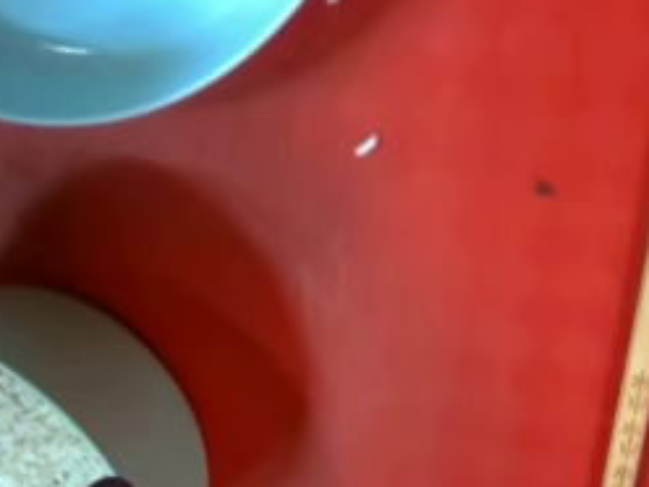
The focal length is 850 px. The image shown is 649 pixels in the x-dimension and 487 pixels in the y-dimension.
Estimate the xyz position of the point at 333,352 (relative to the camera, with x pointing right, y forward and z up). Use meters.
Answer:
(0.003, 0.222, -0.028)

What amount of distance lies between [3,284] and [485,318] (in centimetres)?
14.2

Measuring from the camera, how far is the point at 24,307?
9.42 inches

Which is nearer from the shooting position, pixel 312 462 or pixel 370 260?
pixel 370 260

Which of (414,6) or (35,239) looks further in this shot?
(35,239)

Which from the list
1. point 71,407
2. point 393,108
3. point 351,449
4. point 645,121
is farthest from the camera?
point 351,449

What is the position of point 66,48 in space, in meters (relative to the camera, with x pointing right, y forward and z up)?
(-0.062, 0.216, 0.048)

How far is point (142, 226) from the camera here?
23.0 cm

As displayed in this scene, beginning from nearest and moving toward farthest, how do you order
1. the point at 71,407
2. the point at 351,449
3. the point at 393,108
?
the point at 393,108 → the point at 71,407 → the point at 351,449

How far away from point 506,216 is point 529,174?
0.46 inches

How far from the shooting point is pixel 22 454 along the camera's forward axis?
10.40 inches

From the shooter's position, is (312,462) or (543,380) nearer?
(543,380)

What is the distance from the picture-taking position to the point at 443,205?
0.638ft

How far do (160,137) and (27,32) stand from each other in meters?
0.04

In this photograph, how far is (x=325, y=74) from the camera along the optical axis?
0.634 ft

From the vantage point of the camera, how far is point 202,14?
19.7cm

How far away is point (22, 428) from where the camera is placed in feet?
0.85

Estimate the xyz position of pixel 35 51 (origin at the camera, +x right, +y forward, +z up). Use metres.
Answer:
(-0.071, 0.219, 0.048)

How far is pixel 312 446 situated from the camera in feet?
0.78

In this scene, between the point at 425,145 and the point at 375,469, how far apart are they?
0.09 metres

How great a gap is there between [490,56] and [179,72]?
0.225 feet

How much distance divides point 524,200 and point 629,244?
0.03 meters

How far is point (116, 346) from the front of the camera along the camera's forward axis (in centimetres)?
23.7
